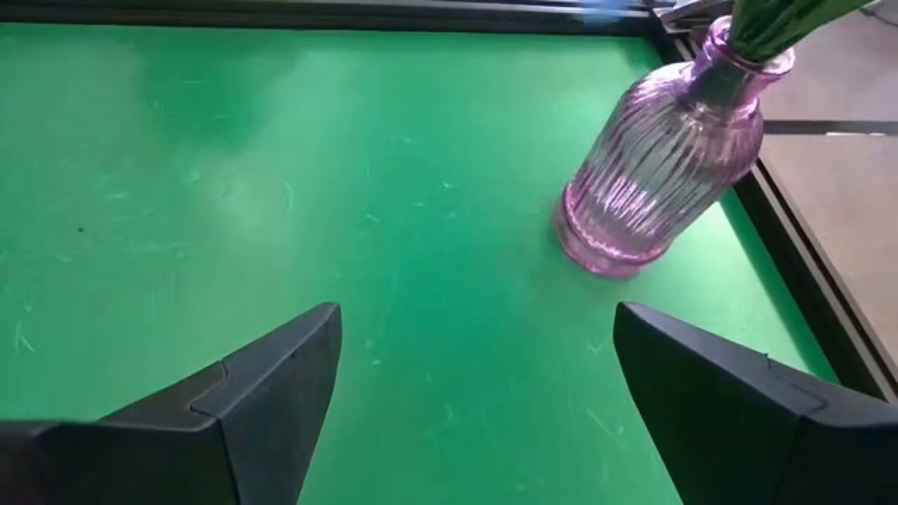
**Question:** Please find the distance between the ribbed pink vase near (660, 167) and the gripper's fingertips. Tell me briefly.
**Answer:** Roughly 0.12 m.

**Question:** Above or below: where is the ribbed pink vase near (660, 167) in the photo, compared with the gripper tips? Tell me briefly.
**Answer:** In the photo, the ribbed pink vase near (660, 167) is above the gripper tips.

